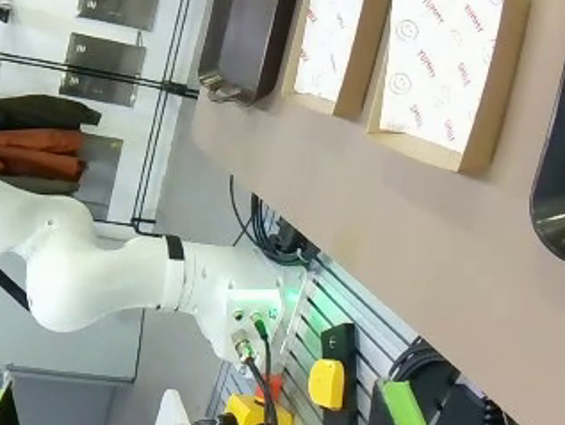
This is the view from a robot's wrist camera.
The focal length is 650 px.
pixel column 391, row 240 depth:
540 mm
pixel column 435, row 272 depth (from camera):
480 mm
pixel column 248, row 322 z-depth:
981 mm
dist pixel column 435, row 272 to pixel column 32, row 300:
595 mm
camera proximity pixel column 555, row 29 vs pixel column 32, row 300:
pixel column 555, row 29
pixel column 419, row 31 distance from viewpoint:
505 mm
pixel column 11, row 227 depth value:
833 mm
